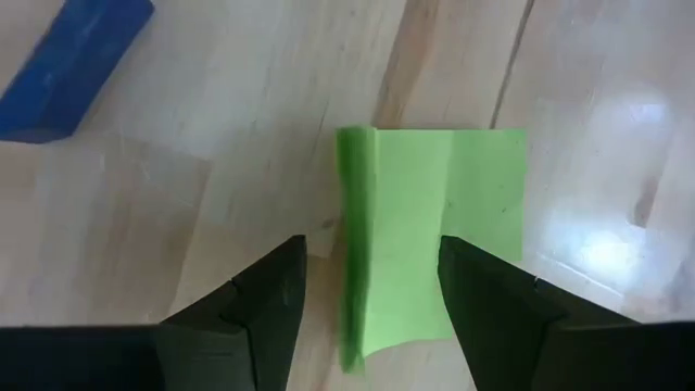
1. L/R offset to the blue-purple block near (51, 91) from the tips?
8.1 cm left.
